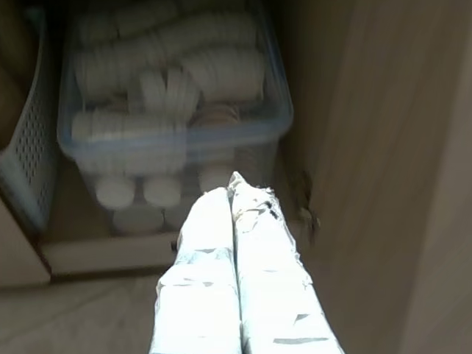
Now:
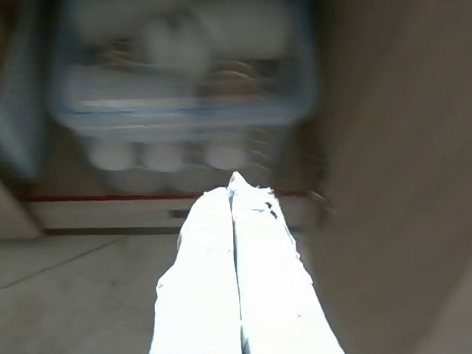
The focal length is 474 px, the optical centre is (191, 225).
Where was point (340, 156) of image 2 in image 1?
[320, 166]
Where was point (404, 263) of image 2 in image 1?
[384, 233]
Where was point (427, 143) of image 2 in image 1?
[382, 115]
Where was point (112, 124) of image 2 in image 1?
[114, 156]
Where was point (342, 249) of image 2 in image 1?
[333, 253]
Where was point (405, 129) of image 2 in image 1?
[364, 113]
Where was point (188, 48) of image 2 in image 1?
[178, 92]
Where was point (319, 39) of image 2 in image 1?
[290, 76]
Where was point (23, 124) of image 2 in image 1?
[34, 173]
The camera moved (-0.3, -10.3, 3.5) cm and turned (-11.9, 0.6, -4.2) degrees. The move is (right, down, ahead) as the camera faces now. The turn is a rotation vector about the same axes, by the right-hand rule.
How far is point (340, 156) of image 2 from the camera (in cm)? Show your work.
In image 1: (320, 166)
Lens distortion: small
Corrected for the turn = (320, 166) rotated by (11.9, -0.6, 4.2) degrees = (328, 72)
Parallax in y = 72 - 156 = -84 px
Pixels from centre = 72 - 225 = -153 px
Depth = (focal length × move down - pixels from centre × move ahead) / parallax = (474 × (-10.3) - (-153) × 3.5) / (-84) = (-4882.2 - (-535.5)) / (-84) = -4346.7 / (-84) = 51.7 cm
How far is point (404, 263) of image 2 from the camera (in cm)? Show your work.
In image 1: (384, 233)
Lens distortion: small
Corrected for the turn = (384, 233) rotated by (11.9, -0.6, 4.2) degrees = (384, 148)
Parallax in y = 148 - 263 = -115 px
Pixels from centre = 148 - 225 = -77 px
Depth = (focal length × move down - pixels from centre × move ahead) / parallax = (474 × (-10.3) - (-77) × 3.5) / (-115) = (-4882.2 - (-269.5)) / (-115) = -4612.7 / (-115) = 40.1 cm
